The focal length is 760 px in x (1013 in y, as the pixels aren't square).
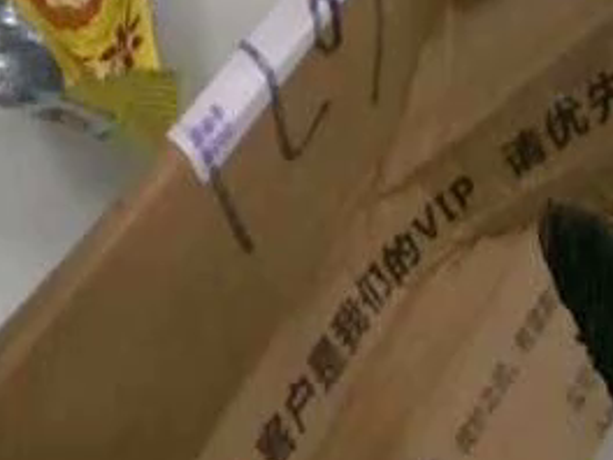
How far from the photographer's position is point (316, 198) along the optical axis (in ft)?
0.53

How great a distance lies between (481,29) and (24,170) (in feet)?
0.45

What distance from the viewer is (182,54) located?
23.9 centimetres

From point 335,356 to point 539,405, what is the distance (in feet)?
0.15

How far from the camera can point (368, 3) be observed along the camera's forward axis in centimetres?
15.4

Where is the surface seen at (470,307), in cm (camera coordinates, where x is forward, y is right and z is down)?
(18.1, 3.5, 1.3)

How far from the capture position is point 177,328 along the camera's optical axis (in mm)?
141

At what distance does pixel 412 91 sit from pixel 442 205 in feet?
0.07

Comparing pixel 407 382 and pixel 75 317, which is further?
pixel 407 382

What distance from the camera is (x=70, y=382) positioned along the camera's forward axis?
0.404 feet

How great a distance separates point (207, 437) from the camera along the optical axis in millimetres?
159

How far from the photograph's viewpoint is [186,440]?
0.15 metres

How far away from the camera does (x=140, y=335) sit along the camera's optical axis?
0.439 feet

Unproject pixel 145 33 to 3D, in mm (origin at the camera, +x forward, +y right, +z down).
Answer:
(207, -45, -42)

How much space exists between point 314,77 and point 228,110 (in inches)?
0.80

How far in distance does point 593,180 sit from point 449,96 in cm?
3.5

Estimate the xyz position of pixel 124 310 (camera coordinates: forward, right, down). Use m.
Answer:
(0.129, -0.032, 0.010)

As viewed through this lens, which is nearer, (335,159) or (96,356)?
(96,356)

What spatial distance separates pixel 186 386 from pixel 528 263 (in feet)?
0.27

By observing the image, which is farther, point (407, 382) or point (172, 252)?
point (407, 382)

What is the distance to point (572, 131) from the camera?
174 millimetres
